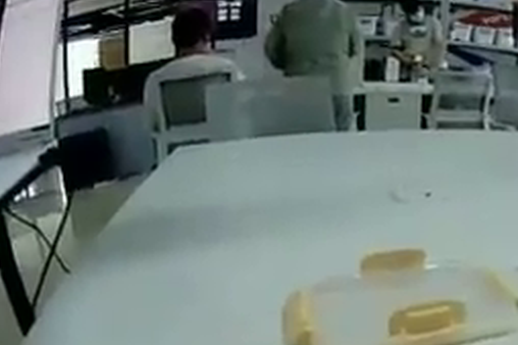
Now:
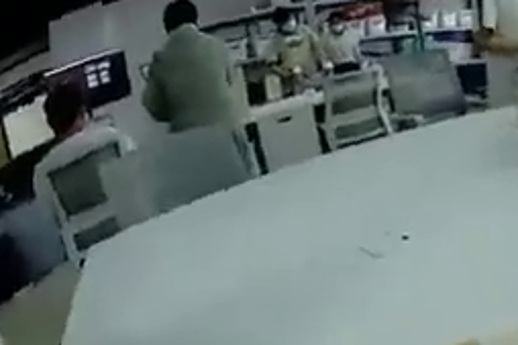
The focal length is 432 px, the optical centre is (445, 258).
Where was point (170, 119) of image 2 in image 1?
[284, 67]
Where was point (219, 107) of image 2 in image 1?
[332, 68]
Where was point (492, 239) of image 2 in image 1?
[498, 213]
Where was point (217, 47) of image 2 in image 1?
[345, 14]
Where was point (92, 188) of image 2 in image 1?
[196, 108]
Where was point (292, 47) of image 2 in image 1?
[416, 37]
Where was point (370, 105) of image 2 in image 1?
[476, 109]
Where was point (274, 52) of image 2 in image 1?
[399, 36]
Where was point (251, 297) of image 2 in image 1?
[287, 202]
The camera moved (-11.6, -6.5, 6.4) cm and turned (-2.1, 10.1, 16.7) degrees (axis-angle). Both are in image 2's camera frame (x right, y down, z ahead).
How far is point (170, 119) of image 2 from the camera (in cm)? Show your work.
In image 1: (284, 67)
Lens distortion: too large to triangulate
Depth by eye ≈ 203.0 cm
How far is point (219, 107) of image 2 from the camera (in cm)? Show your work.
In image 1: (332, 68)
Lens distortion: too large to triangulate
Depth by eye ≈ 215.5 cm
